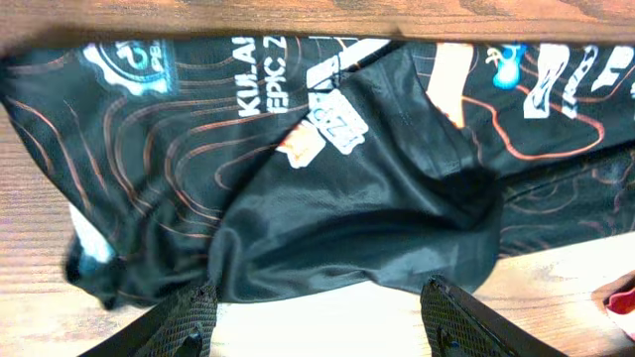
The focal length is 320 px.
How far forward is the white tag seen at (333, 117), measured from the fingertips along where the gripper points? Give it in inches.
5.0

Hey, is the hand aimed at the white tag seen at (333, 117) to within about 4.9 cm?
yes

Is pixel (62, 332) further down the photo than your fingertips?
yes

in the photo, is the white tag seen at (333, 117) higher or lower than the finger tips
higher

